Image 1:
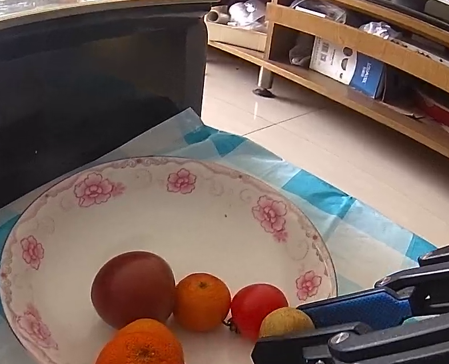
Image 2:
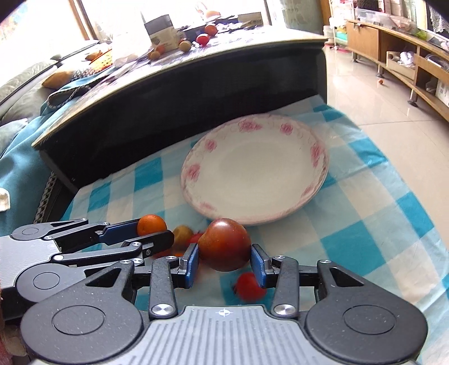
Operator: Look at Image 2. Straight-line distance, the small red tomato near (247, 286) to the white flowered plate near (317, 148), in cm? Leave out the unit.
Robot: 18
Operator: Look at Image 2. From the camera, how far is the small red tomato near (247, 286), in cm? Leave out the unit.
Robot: 17
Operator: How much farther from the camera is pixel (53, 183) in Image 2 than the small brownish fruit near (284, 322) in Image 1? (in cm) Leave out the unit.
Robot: 23
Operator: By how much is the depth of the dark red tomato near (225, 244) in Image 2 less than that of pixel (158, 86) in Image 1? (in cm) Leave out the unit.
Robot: 22
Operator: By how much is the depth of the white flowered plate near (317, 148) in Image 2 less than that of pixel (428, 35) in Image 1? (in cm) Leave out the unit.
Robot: 72
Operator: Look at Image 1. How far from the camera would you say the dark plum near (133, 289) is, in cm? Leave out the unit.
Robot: 19
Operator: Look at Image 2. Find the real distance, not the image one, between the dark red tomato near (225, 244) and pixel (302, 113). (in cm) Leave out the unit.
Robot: 28
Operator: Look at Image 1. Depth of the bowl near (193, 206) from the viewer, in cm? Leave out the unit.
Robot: 29
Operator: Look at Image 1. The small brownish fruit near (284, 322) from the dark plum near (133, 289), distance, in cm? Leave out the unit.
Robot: 7
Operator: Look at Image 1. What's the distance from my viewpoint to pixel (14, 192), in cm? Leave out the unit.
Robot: 27
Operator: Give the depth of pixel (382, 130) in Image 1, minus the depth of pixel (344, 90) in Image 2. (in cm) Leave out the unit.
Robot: 33
